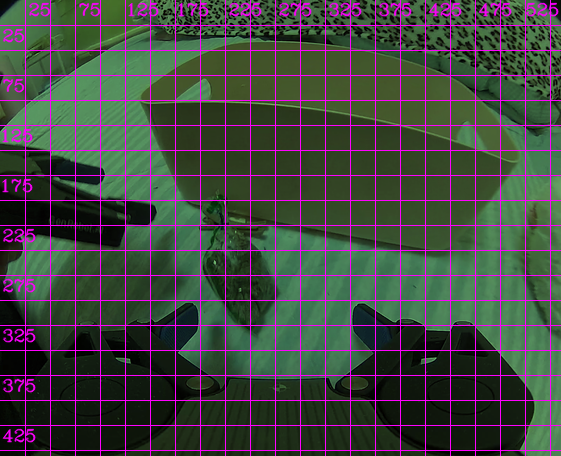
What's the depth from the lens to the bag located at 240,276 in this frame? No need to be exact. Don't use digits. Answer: Six inches
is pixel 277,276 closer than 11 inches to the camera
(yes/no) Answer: Yes
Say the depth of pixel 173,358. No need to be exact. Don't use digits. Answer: Three inches
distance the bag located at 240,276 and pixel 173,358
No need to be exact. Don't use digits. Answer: Four inches
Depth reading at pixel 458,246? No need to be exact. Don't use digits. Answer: Eight inches
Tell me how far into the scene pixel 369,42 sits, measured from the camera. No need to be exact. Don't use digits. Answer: Nineteen inches
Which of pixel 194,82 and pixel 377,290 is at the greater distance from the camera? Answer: Pixel 194,82
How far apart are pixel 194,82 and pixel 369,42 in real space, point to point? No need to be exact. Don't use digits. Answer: Twenty inches
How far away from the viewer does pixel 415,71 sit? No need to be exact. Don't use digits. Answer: Nine inches
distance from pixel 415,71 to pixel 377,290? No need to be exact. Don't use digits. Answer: Ten inches
